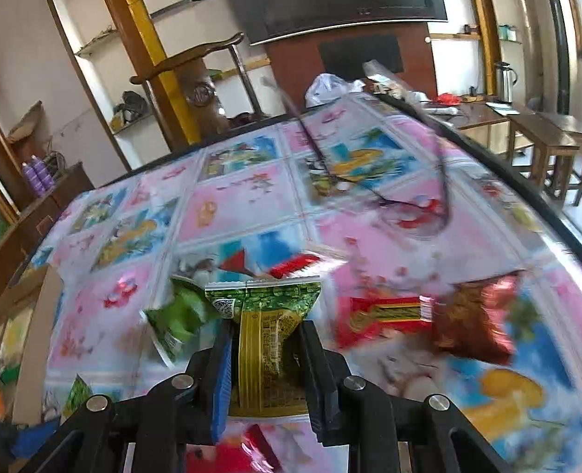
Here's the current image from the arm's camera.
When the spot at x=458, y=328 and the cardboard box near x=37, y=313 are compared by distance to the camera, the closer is the spot at x=458, y=328.
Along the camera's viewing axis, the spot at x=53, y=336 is 22.8 centimetres out.
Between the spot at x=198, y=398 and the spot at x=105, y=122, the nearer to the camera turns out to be the spot at x=198, y=398.
